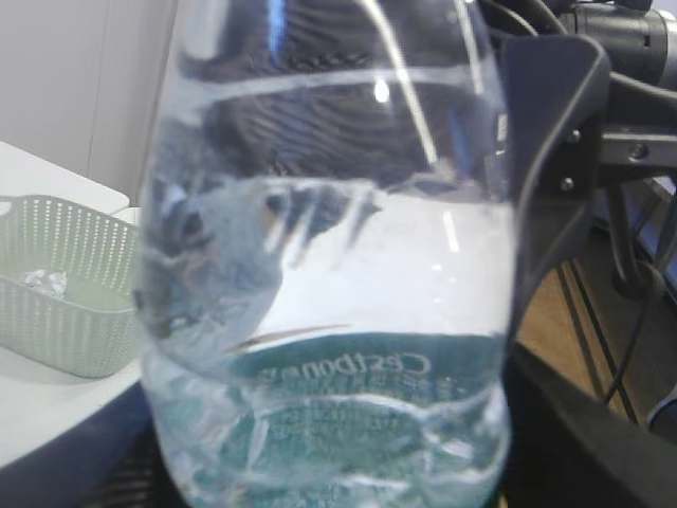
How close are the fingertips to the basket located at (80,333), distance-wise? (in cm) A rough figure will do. ~41 centimeters.
